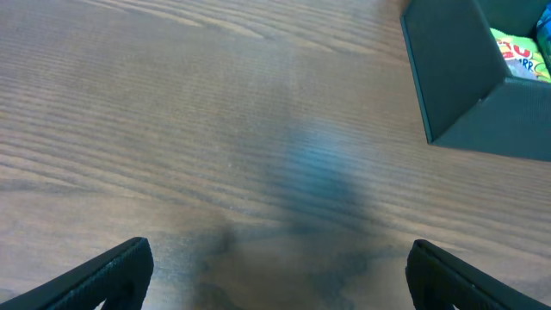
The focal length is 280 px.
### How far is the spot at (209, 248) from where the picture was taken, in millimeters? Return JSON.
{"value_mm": 174}

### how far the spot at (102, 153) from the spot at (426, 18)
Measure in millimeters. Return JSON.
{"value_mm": 303}

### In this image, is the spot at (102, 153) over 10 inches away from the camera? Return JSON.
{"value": false}

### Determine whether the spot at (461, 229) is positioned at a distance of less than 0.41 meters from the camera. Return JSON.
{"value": true}

